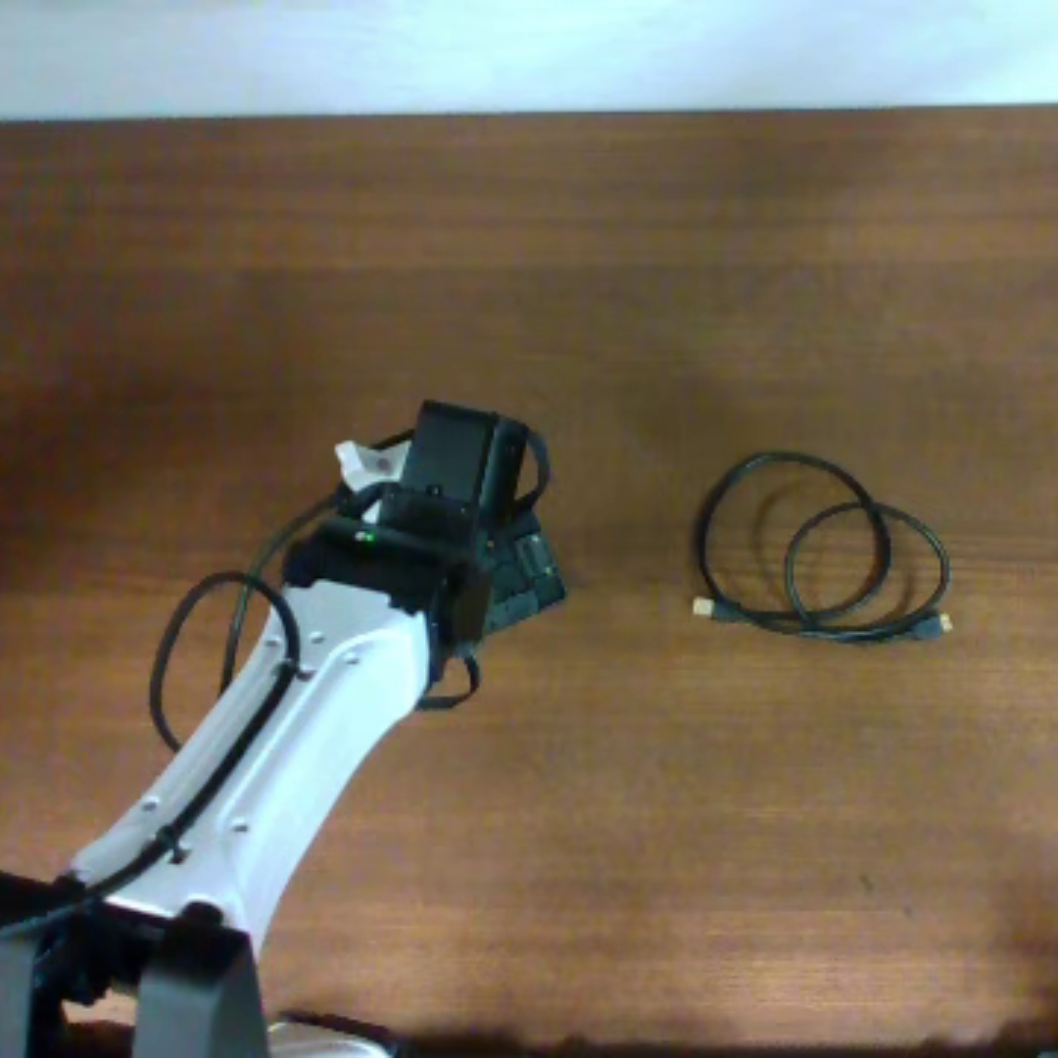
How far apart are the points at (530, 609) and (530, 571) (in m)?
0.031
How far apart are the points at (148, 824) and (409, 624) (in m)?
0.140
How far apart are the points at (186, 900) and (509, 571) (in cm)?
36.5
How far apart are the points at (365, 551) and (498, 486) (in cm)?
10.2
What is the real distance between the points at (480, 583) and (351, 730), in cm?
11.3
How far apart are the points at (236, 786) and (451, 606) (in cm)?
14.6
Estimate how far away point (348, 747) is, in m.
0.544
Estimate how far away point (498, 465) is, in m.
0.689
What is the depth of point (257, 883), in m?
0.469
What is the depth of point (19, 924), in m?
0.427
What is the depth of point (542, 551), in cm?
81.4
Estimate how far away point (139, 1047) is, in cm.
42.3
